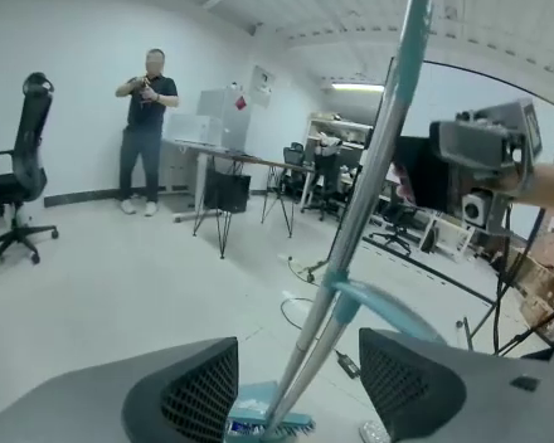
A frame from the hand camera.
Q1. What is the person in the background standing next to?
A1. The person is standing next to a table.

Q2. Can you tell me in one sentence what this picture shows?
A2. A gripper's view of a white-walled workspace, with long metal and teal poles close to the camera and a person standing in the background.

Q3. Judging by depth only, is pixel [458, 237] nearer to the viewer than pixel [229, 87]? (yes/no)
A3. no

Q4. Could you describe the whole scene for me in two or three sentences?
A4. This is a wide-angle view of a bright room with white walls and a pale floor, with dark gripper jaws at the bottom edge. Long metal and teal poles cross the middle, leading down to a teal and blue bristled head on the floor. Behind them are a person in dark clothes, a table, office chairs, shelves and some grey equipment on the right.

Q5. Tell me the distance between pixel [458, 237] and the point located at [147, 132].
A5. 5.11 metres

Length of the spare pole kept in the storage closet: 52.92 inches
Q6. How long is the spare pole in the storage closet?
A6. The spare pole is 52.92 inches long.

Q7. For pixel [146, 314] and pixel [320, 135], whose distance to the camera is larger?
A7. pixel [320, 135]

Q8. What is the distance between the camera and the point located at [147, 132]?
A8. 1.59 metres

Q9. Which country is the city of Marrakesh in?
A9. Marrakesh is in Morocco.

